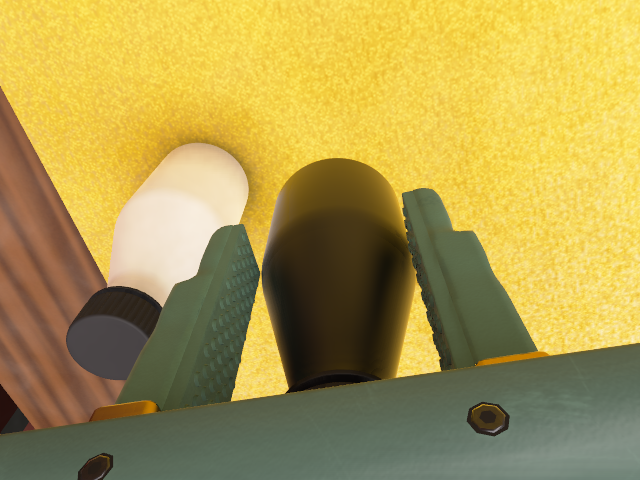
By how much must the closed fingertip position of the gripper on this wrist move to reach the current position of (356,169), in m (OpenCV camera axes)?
(0.011, -0.025, 0.026)

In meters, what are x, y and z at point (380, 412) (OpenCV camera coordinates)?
(0.008, 0.022, 0.061)

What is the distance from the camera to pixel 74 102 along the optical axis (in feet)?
0.973

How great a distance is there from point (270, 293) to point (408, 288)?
0.041 metres

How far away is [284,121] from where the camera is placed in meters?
0.300

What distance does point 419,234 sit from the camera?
0.121 metres

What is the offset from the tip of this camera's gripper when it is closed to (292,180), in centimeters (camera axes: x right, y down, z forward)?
(-1.3, -2.1, 3.2)

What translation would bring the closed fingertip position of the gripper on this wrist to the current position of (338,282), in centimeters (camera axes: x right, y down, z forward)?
(0.3, 1.3, -2.5)

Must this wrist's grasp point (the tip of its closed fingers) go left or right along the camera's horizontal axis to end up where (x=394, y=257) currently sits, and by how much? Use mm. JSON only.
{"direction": "right", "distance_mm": 20}

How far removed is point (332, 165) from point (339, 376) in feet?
0.312

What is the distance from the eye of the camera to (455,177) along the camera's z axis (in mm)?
316

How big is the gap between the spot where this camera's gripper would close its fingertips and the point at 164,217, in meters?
0.107

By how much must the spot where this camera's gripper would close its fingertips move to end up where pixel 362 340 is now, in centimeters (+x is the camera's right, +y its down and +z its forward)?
(0.8, 2.6, -3.7)

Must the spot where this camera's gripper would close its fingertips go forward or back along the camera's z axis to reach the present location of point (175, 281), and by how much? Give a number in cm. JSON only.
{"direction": "forward", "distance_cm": 6.1}

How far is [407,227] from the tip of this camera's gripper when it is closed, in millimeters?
29

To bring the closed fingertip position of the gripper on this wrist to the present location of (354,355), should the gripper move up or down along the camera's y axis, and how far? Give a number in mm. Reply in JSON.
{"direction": "down", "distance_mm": 29}

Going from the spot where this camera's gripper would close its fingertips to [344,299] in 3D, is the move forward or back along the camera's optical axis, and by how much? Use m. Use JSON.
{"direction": "back", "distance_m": 0.029}

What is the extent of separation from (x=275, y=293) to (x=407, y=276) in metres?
0.040

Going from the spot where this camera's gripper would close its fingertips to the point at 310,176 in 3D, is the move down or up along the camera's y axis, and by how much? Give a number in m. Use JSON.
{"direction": "up", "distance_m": 0.022}

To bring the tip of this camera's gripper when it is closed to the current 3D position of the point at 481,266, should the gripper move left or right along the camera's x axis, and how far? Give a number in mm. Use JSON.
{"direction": "right", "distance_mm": 32}
